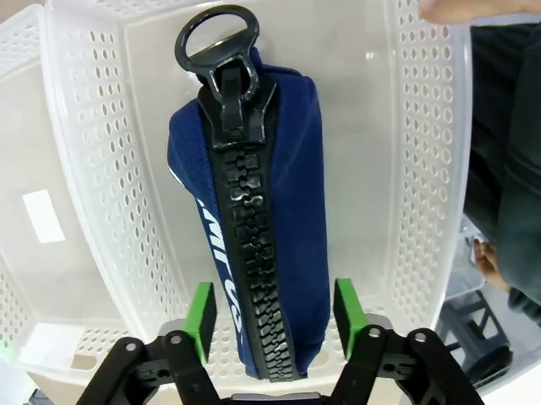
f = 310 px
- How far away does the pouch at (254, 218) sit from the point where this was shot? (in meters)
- 0.131 m.
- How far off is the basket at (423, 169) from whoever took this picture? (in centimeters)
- 18.5 cm.
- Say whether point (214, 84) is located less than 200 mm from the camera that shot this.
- Yes.
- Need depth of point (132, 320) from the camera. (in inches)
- 7.1 in.
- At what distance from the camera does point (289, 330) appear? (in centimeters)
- 16.6 cm.
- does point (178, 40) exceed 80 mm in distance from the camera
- Yes.
